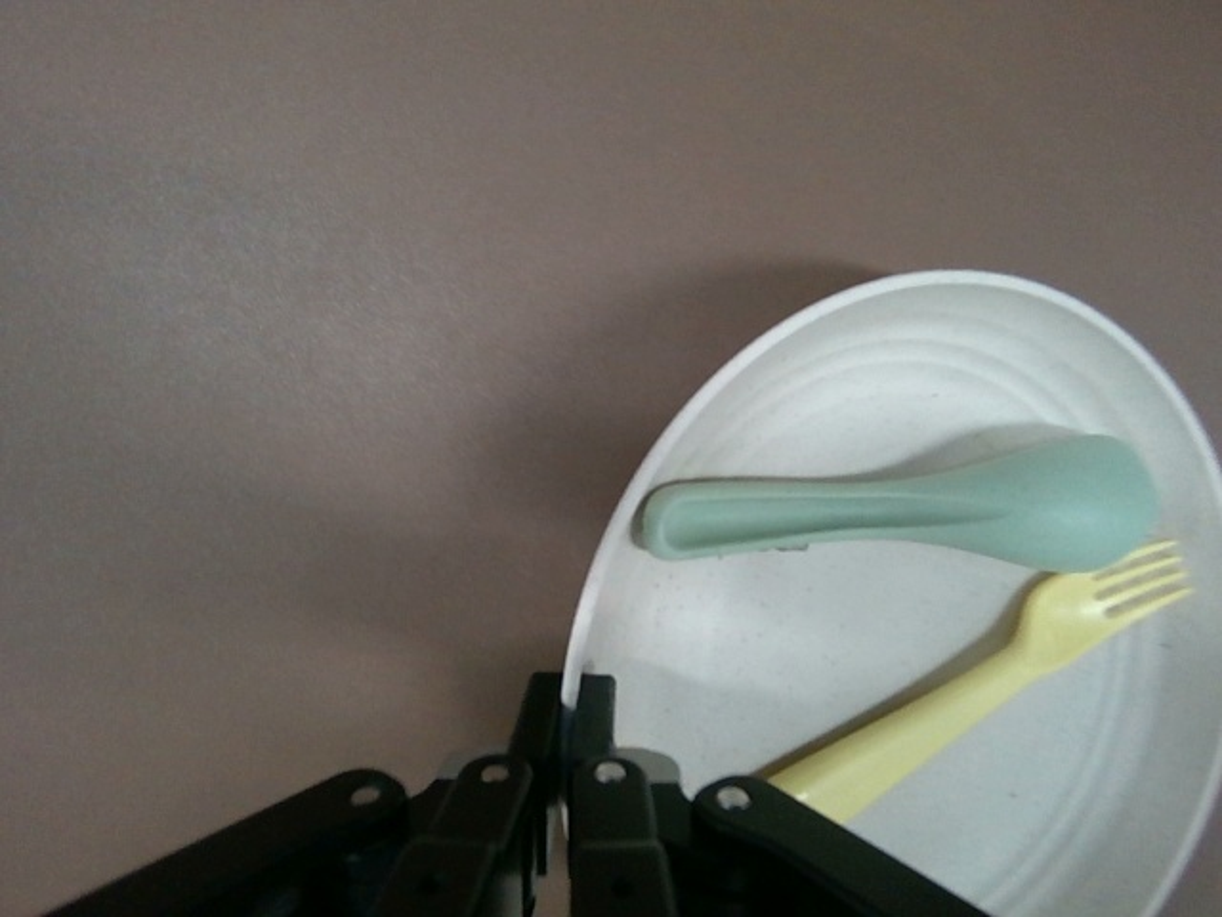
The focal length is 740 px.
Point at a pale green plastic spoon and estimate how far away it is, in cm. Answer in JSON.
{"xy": [1066, 505], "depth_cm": 17.2}
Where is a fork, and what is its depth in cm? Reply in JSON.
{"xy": [1075, 610], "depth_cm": 18.7}
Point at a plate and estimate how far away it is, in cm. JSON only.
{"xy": [1066, 807], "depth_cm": 19.6}
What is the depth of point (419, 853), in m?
0.091
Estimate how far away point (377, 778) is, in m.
0.113
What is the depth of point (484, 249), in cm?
20.1
